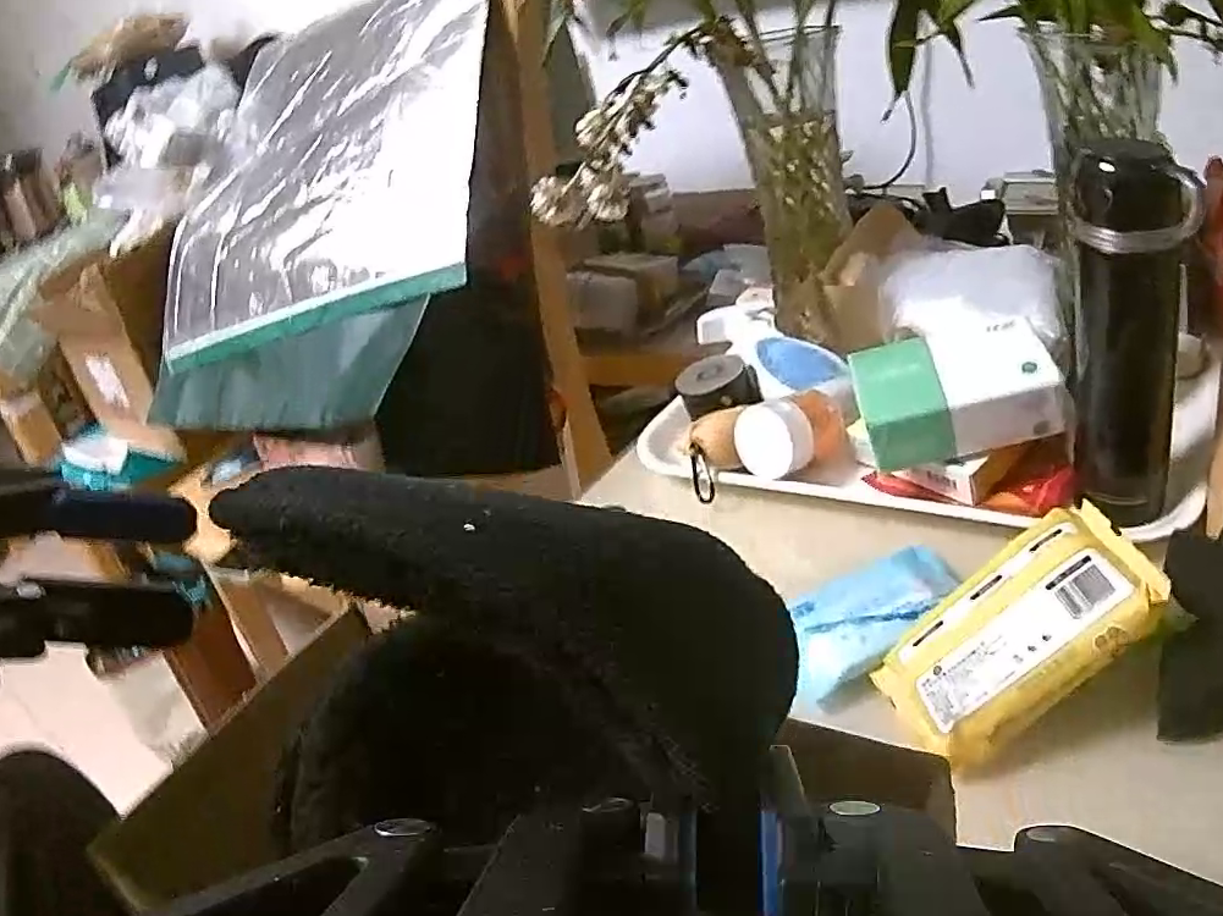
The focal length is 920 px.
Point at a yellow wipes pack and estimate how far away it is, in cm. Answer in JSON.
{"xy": [1067, 595], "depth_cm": 42.2}
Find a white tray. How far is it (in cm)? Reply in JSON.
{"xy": [660, 446], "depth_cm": 73.5}
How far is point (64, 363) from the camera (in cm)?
126.0
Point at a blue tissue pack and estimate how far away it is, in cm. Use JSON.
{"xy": [863, 612], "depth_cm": 52.8}
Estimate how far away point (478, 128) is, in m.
0.783
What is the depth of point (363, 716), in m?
0.121
